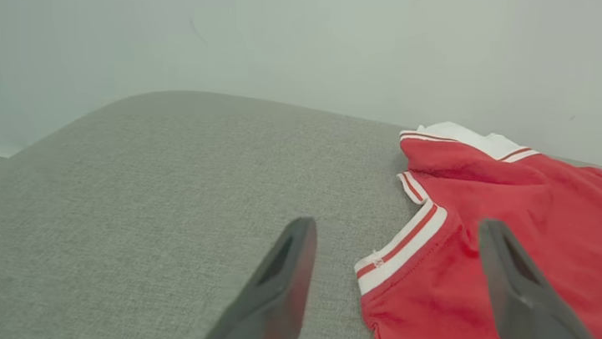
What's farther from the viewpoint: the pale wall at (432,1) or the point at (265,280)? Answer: The pale wall at (432,1).
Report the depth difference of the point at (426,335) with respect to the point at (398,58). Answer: Around -42.1 cm.
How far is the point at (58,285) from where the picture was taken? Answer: Around 24.2 cm.
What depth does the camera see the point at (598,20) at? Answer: Around 51.1 cm.
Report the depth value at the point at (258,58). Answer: Around 67.2 cm.
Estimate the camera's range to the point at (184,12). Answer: Around 66.9 cm.
